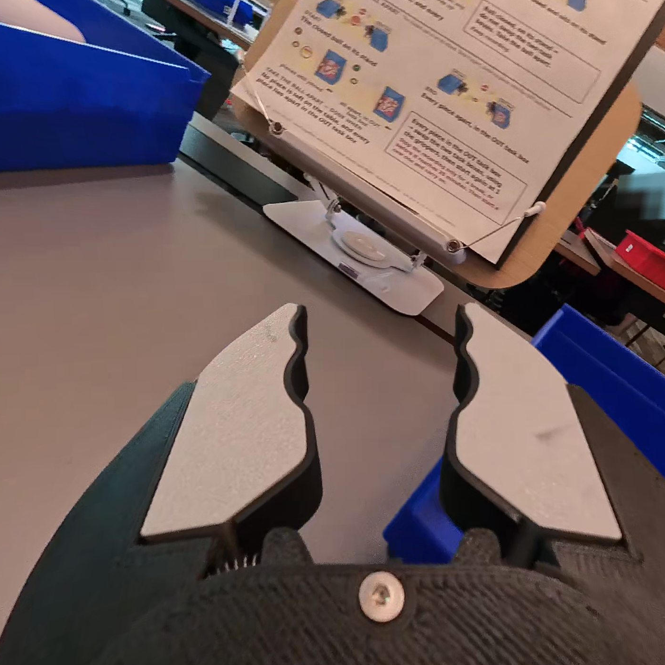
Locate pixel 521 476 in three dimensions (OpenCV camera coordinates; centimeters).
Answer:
(3.5, 2.6, 6.6)

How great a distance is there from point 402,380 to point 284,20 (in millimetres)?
350

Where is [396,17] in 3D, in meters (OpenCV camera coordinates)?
(0.062, -0.289, 0.343)

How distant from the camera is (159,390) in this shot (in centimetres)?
22.6

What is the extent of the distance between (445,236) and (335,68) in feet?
0.615

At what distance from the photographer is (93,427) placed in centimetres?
19.8

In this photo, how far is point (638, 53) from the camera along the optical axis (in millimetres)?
307

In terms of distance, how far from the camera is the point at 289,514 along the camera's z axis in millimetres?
73

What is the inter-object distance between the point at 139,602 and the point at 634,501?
7.8 centimetres

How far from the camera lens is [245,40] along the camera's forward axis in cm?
164.1

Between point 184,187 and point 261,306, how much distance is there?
0.628ft

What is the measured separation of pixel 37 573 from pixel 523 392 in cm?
9.2

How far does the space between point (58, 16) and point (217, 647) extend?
571 mm

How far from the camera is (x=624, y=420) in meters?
0.334

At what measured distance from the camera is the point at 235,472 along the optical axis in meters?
0.073

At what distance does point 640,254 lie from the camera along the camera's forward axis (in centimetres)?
137.9

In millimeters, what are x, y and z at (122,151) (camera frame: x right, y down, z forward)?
(-193, -172, 392)

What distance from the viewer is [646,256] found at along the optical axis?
1336 millimetres
